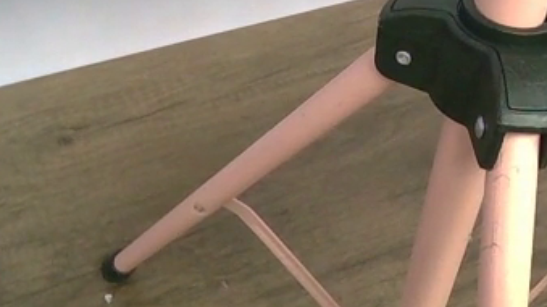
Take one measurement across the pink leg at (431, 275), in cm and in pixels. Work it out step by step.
Actual size ≈ 1.7 cm
Opposite edges: (408, 270), (452, 281)
Size in pixels = √((452 - 408)² + (281 - 270)²) = 45 px
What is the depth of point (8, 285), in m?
0.413
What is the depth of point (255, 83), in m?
0.573
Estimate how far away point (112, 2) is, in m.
0.556
